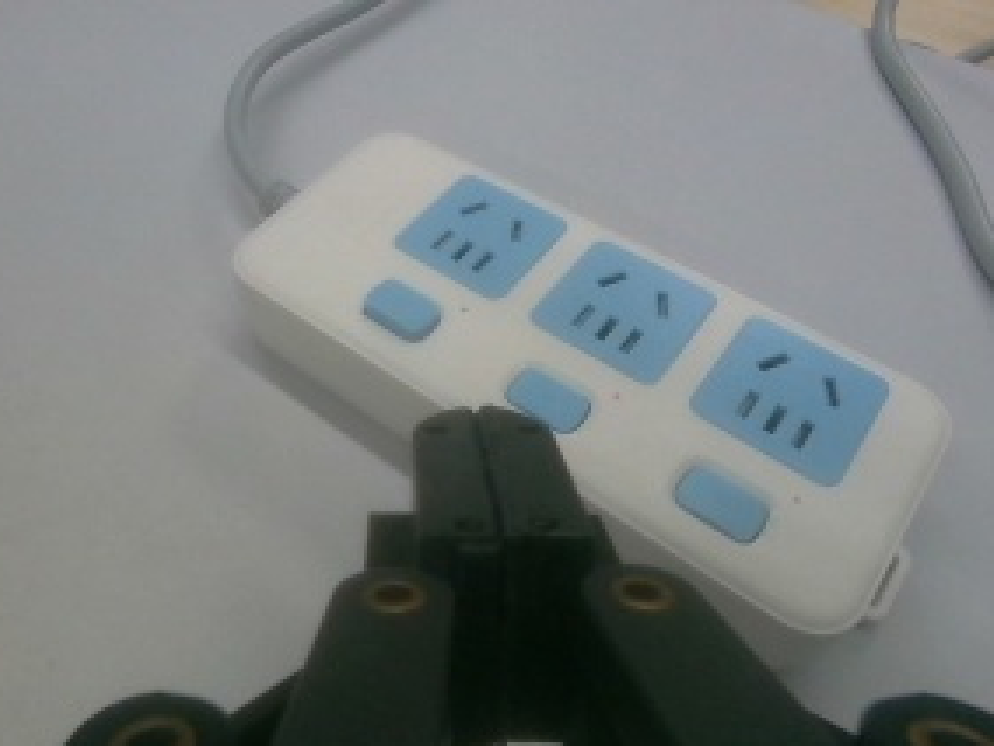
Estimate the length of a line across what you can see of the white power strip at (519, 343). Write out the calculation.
Physical size ~ 16.4 cm
Edges: (274, 217), (900, 538)
Size in pixels = sqrt((900 - 274)**2 + (538 - 217)**2) = 704 px
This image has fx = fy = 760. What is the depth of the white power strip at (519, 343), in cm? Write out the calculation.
Distance from the camera = focal length * physical size / size in pixels = 760 * 16.4 / 704 = 17.7 cm
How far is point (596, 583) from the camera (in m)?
0.074
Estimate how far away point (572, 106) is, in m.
0.273
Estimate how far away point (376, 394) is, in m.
0.188
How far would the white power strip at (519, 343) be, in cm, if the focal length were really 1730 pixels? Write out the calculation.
Distance from the camera = focal length * physical size / size in pixels = 1730 * 16.4 / 704 = 40.3 cm
